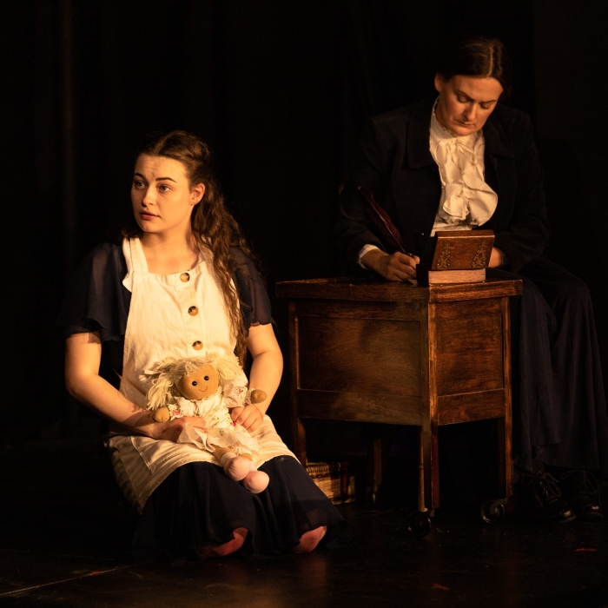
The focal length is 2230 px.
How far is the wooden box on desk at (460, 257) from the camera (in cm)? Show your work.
Edge pixels: (417, 265), (488, 265)
Physical size ≈ 21.7 cm
Apparent size = 488 - 417 = 71 px
Distance = focal length * physical size / apparent size = 2230 * 21.7 / 71 = 681.6 cm
